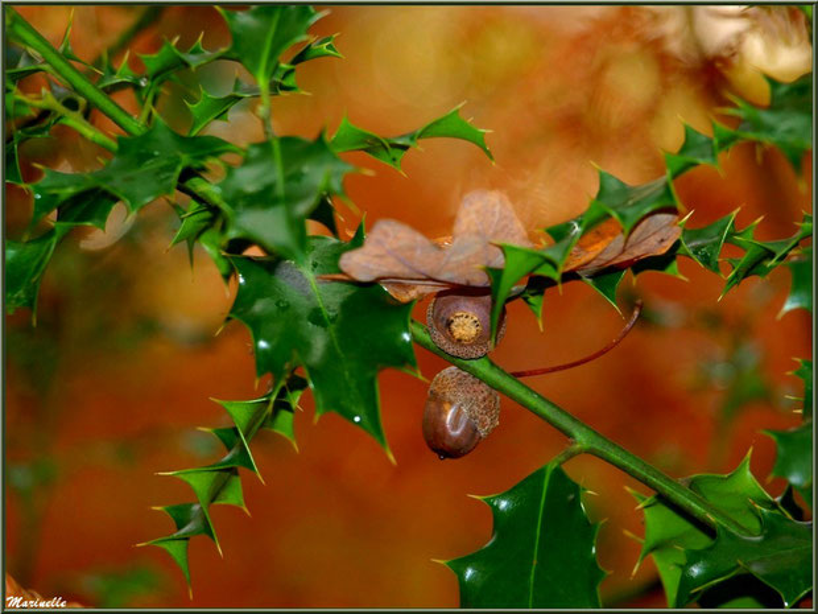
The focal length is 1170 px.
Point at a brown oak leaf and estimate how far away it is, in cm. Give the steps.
Position in the image: (438, 256)
Opposite edges: (346, 275), (523, 226)
Size in the image = √((523 − 346)² + (275 − 226)²) = 184 px
True size ≈ 4.0 cm
Distance from the camera = focal length × true size ÷ size in the image = 1170 × 4.0 ÷ 184 = 25.4 cm
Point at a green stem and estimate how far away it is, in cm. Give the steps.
Position in the image: (585, 436)
Opposite edges: (410, 325), (743, 534)
Size in the image = √((743 − 410)² + (534 − 325)²) = 393 px
True size ≈ 9.5 cm
Distance from the camera = focal length × true size ÷ size in the image = 1170 × 9.5 ÷ 393 = 28.3 cm
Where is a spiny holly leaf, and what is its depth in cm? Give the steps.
Position in the image: (322, 329)
Opposite edges: (235, 258), (385, 440)
Size in the image = √((385 − 235)² + (440 − 258)²) = 236 px
True size ≈ 5.2 cm
Distance from the camera = focal length × true size ÷ size in the image = 1170 × 5.2 ÷ 236 = 25.8 cm
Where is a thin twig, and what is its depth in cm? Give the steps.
Position in the image: (590, 355)
Opposite edges: (515, 376), (641, 310)
Size in the image = √((641 − 515)² + (376 − 310)²) = 142 px
True size ≈ 3.6 cm
Distance from the camera = focal length × true size ÷ size in the image = 1170 × 3.6 ÷ 142 = 29.7 cm
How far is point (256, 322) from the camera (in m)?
0.26
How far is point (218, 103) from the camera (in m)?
0.30
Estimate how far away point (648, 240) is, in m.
0.26
